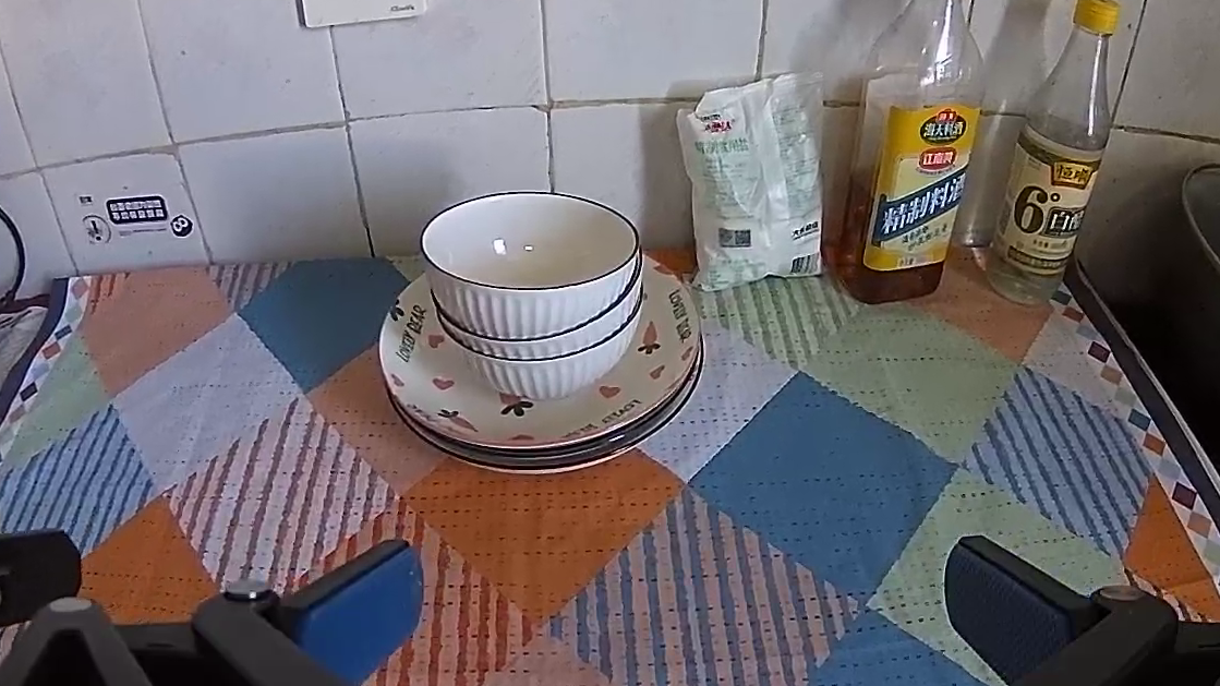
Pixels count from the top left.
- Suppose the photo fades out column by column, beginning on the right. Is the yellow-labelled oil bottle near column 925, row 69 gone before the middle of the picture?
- Yes.
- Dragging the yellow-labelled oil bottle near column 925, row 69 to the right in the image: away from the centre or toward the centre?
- Away from the centre.
